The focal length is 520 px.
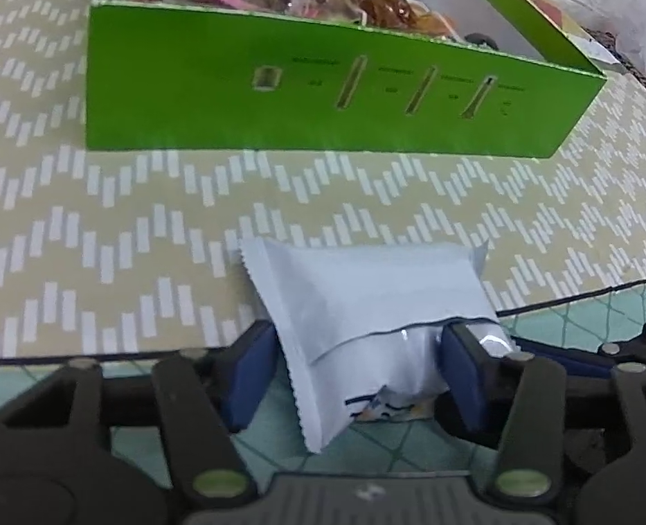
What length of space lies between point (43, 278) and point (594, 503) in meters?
0.168

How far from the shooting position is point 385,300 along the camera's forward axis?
15.8cm

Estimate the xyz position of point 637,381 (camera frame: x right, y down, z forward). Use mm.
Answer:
(58, 24, 83)

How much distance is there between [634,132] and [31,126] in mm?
460

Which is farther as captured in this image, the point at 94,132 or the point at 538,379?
the point at 94,132

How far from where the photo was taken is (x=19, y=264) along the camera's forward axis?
0.158 m

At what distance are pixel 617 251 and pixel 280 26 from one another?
0.743ft

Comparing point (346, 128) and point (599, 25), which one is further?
point (599, 25)

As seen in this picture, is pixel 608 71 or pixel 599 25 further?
pixel 599 25

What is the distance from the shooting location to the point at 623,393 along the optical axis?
0.079 metres

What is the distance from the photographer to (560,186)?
29.0 cm

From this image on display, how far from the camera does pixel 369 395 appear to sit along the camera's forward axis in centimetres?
14.3

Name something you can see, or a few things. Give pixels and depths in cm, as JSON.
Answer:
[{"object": "pale blue foil snack packet", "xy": [369, 309], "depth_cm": 15.4}, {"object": "open green cardboard box", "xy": [331, 101], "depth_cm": 21.4}]

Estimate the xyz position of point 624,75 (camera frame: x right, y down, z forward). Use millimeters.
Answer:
(348, -212, 495)

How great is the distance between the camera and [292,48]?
0.185 m

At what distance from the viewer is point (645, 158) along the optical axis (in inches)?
14.46

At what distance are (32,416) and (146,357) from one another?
0.077 m

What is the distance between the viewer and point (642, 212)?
30.8 cm
